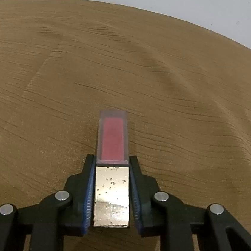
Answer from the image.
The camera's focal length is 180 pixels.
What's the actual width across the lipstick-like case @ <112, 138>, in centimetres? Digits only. 2.0
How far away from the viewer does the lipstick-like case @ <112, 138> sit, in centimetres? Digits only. 11.6
